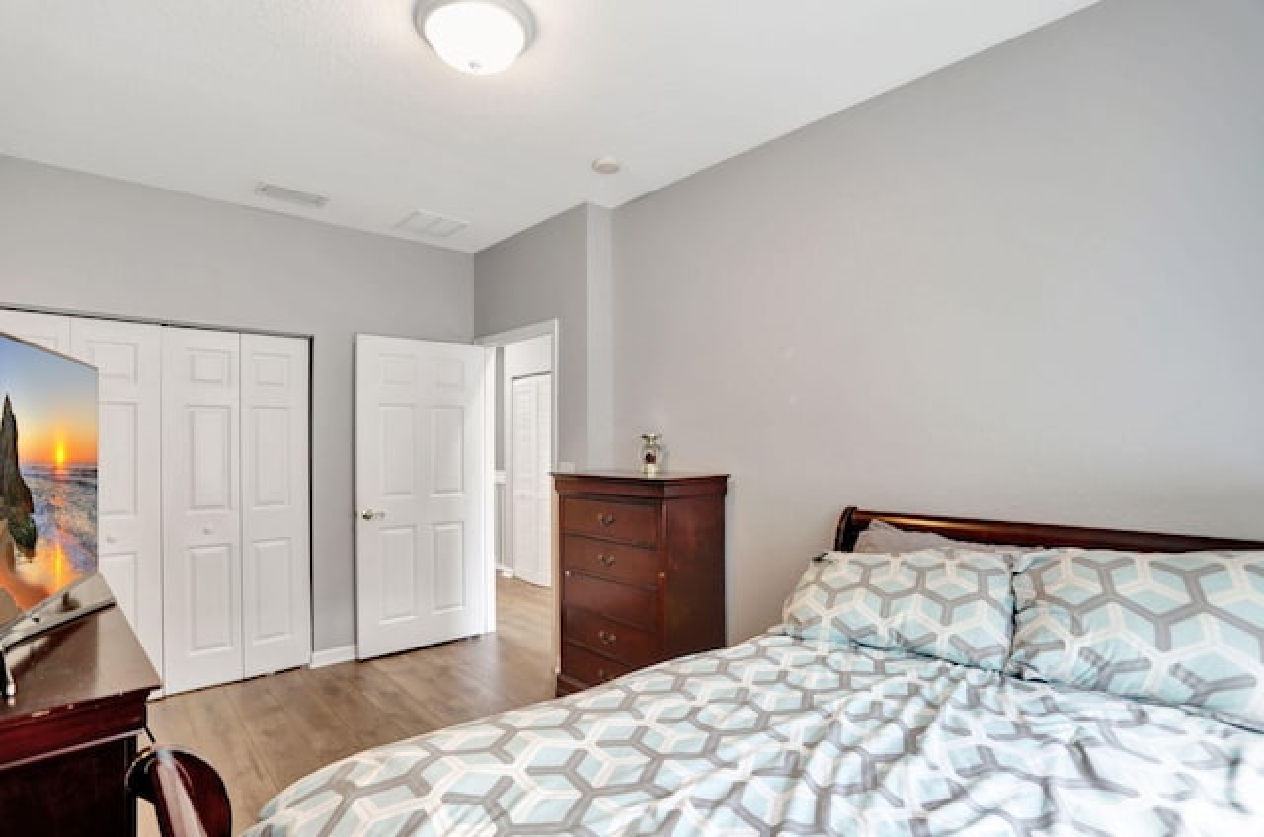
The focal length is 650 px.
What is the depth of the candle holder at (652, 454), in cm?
341.2
